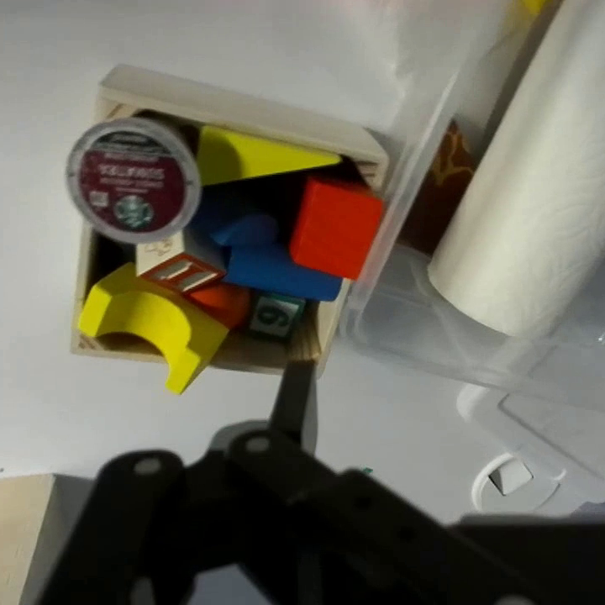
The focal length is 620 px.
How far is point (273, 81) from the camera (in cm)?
32.2
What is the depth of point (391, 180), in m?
0.346
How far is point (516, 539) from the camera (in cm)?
9.4
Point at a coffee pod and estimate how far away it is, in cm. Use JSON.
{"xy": [133, 181], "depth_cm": 24.1}
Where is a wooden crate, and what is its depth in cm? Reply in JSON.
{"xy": [232, 109], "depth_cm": 28.3}
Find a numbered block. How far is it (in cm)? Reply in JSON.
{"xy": [276, 315], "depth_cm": 35.1}
